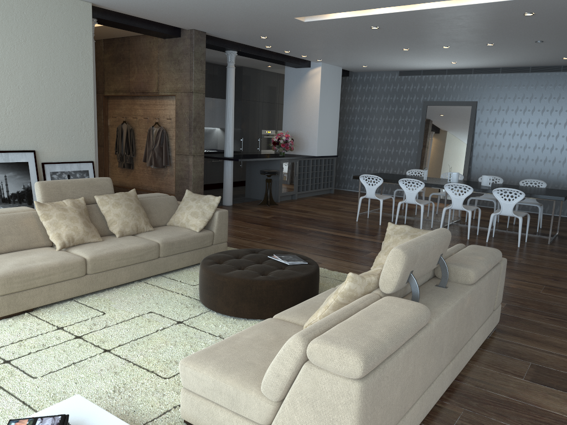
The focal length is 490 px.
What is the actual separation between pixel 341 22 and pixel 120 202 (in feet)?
12.9

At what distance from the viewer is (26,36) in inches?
223

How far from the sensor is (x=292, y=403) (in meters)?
2.05

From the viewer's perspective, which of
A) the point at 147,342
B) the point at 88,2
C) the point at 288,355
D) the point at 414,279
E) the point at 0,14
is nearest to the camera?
the point at 288,355

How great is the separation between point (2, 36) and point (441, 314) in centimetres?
547

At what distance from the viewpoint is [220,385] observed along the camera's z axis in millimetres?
2278

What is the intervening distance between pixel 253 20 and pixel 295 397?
5.98m

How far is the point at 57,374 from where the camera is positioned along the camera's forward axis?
294cm

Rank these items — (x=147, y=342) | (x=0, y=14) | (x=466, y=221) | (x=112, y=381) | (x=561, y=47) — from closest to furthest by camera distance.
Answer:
1. (x=112, y=381)
2. (x=147, y=342)
3. (x=0, y=14)
4. (x=561, y=47)
5. (x=466, y=221)

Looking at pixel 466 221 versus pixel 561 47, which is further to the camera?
pixel 466 221

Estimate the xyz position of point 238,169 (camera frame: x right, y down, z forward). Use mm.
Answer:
(-1133, -1105, 12478)

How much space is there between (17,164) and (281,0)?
143 inches

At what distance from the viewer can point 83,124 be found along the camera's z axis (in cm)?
638

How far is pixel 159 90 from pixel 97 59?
183 centimetres

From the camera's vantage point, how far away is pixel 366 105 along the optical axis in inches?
483

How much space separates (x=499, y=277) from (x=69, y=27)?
5607mm

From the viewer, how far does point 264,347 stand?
8.44 feet

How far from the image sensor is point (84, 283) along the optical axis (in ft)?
13.8

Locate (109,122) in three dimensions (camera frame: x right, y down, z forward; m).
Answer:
(-3.30, -1.72, 9.34)

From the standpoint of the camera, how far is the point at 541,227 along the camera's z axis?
858 centimetres

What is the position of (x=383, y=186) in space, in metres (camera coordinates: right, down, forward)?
(2.49, -0.66, 12.25)

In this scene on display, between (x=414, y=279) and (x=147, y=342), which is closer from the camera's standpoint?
(x=414, y=279)

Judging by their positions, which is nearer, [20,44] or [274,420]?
[274,420]
